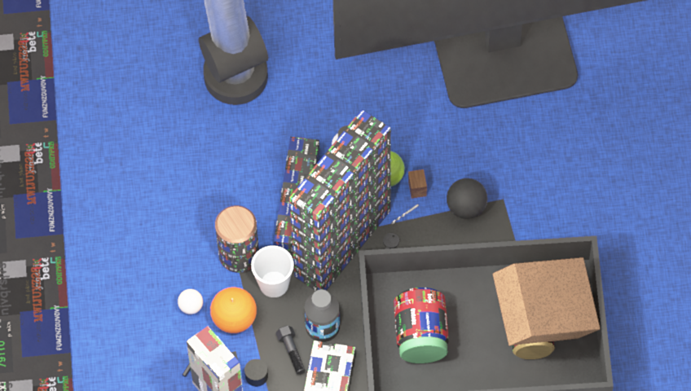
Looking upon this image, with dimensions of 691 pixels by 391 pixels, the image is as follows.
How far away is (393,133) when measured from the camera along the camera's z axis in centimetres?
496.7

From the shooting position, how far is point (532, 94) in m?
4.990

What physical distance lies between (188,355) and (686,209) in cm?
86.0

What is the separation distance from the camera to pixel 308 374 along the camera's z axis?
4.753 m

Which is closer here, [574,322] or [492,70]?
[574,322]

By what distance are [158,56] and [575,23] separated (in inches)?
27.63

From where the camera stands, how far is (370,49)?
490.3 centimetres

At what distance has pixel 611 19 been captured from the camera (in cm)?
505.6

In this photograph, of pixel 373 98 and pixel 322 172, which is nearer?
pixel 322 172

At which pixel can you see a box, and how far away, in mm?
(341,201), 4635 mm

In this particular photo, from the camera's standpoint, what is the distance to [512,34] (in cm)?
498.1

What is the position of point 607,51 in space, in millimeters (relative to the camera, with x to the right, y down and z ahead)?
(438, -240, 5029)

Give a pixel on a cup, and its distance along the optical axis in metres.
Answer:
(272, 270), 4.853 metres

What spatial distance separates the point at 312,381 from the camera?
4.747m

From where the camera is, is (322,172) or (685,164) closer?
(322,172)

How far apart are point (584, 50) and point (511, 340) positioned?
59.9 centimetres

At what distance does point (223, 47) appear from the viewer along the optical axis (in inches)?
191.94

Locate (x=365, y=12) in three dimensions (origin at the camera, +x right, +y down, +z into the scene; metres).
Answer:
(0.032, -0.291, 4.791)

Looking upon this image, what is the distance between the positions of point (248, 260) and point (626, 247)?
2.005ft
